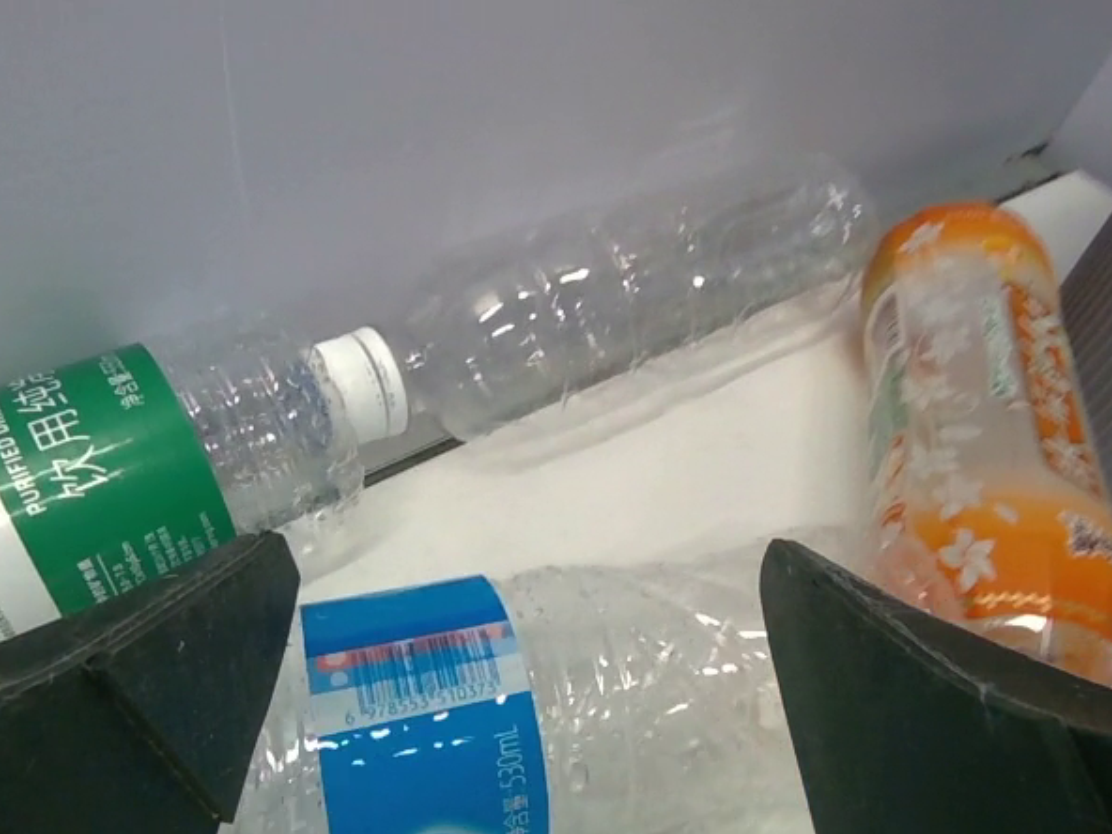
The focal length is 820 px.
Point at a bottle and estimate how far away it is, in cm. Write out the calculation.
Pixel: (988, 489)
Edges: (875, 484), (1089, 427)
Size in pixels = √((1089 - 875)² + (484 - 427)²) = 221 px
True size ≈ 6.0 cm
Depth = focal length · true size / size in pixels = 820 · 6.0 / 221 = 22.3 cm
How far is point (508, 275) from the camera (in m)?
0.240
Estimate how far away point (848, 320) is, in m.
0.340
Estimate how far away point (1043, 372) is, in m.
0.238
